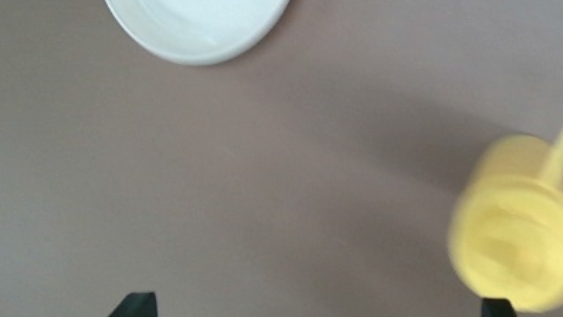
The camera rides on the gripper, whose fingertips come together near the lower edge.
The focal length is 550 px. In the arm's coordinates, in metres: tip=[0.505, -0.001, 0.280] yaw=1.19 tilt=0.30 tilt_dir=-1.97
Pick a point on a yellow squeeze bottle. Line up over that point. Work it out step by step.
Yellow squeeze bottle: at (519, 239)
Going straight down, the gripper lands at: (448, 144)
Gap right in the picture ≈ 0.056 m
Gap up in the picture ≈ -0.013 m
Picture right, in the arm's axes = (cos(yaw), sin(yaw)) = (cos(1.19), sin(1.19)) = (0.372, 0.928)
Picture up, in the arm's axes = (-sin(yaw), cos(yaw)) = (-0.928, 0.372)
Move = gap right × picture right + gap up × picture up = 0.056 × (0.372, 0.928) + (-0.013) × (-0.928, 0.372) = (0.033, 0.047) m
Goal = tip + move = (0.505, -0.001) + (0.033, 0.047) = (0.538, 0.046) m
Length of the move = √(0.033² + 0.047²) = 0.057 m
Lined up before the move (within 0.02 m)? 0.057 ≥ 0.02, so no
